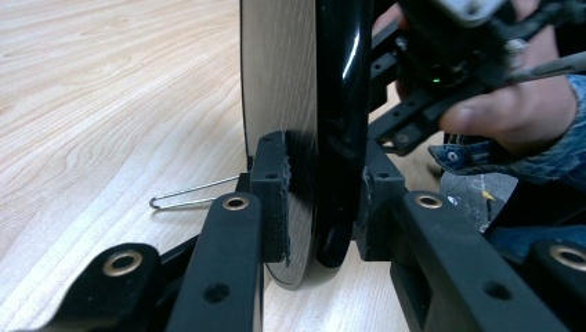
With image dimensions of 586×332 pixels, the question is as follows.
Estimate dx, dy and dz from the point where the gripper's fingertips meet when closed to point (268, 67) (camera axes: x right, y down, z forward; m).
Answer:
(-0.015, -0.039, 0.024)

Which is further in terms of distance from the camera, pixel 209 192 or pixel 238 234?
pixel 209 192

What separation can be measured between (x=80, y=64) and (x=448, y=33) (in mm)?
321

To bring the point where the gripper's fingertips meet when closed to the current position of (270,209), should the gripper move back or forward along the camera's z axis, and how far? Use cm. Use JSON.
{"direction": "back", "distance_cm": 2.4}

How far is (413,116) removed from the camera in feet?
0.553

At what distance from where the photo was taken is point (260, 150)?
0.101 meters

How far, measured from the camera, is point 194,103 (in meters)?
0.298

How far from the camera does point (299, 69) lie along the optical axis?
0.294 ft

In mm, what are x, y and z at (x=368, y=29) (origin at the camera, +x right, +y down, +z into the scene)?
(18, -33, 73)

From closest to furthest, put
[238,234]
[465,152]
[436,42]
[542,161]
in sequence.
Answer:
[238,234], [436,42], [542,161], [465,152]

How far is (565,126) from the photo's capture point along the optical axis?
198 millimetres

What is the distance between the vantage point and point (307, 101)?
0.086m

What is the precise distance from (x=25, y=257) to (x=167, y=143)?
119 millimetres

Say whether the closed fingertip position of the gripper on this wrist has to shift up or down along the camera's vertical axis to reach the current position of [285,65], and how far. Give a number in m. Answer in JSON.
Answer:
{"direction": "up", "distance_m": 0.030}

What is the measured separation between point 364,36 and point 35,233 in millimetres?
213

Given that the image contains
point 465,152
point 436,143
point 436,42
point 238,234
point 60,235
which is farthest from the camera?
point 436,143

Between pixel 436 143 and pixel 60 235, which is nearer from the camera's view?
pixel 60 235

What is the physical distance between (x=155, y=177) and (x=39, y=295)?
9.6cm

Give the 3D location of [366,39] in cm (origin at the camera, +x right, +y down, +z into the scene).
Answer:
(1.8, -3.1, 7.3)

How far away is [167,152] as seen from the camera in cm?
24.6

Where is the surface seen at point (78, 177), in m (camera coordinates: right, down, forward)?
(-0.151, 0.008, 0.209)

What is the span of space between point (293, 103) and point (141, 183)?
16.9 cm

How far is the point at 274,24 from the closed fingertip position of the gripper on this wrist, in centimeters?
5.0

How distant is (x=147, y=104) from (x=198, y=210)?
12.7 centimetres

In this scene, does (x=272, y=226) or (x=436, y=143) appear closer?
(x=272, y=226)

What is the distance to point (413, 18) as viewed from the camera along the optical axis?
146 mm

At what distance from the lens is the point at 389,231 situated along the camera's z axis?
0.276 feet
